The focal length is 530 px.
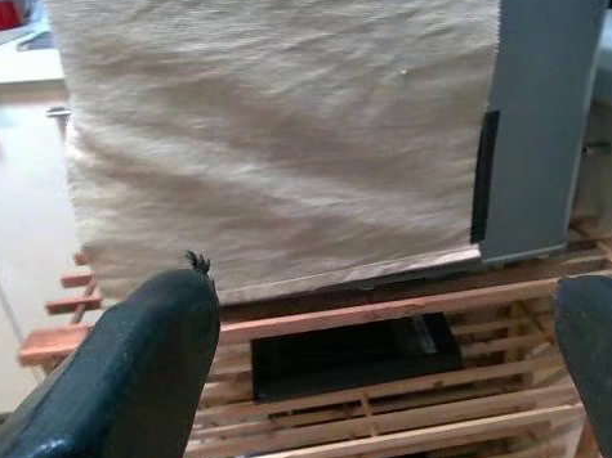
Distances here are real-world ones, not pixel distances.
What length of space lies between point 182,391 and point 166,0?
312 mm

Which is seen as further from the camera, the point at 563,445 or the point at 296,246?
the point at 563,445

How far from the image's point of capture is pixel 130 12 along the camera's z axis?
0.342 metres

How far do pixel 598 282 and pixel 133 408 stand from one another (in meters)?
0.076

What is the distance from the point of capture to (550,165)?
0.423m

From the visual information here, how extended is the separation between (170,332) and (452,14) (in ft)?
1.093

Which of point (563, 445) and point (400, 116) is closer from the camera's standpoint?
point (400, 116)

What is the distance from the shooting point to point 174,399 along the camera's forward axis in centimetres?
8.1

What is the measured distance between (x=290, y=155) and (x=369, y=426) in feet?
1.223

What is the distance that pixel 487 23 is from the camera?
0.351 metres

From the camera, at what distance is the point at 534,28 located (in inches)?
14.24

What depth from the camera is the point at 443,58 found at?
1.174 feet

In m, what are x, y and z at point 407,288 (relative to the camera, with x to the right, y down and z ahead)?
(0.092, 0.054, 0.467)

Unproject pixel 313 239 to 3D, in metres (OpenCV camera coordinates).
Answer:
(0.006, 0.009, 0.420)

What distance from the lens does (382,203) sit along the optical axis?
411 mm

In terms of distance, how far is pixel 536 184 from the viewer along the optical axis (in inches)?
16.88

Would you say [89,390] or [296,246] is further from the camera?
[296,246]

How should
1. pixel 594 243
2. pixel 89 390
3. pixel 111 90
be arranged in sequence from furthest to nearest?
pixel 594 243 > pixel 111 90 > pixel 89 390

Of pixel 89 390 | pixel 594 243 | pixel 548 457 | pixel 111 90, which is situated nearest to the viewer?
pixel 89 390

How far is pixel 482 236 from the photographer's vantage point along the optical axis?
44.2 centimetres

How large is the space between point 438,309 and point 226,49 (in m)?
0.280

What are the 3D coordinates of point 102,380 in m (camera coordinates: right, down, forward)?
(-0.024, 0.018, 0.064)

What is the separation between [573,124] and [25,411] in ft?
1.441
